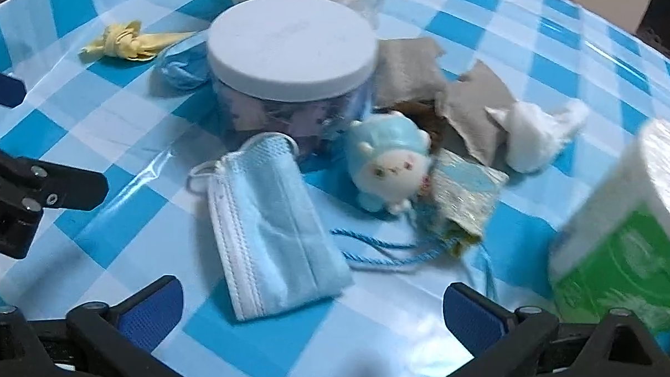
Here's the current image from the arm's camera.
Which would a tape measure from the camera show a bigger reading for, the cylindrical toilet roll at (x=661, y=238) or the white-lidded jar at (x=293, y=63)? the white-lidded jar
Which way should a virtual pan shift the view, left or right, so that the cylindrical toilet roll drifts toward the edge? left
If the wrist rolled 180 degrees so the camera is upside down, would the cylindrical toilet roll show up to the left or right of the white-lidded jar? left
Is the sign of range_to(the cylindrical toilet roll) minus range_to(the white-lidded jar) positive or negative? negative
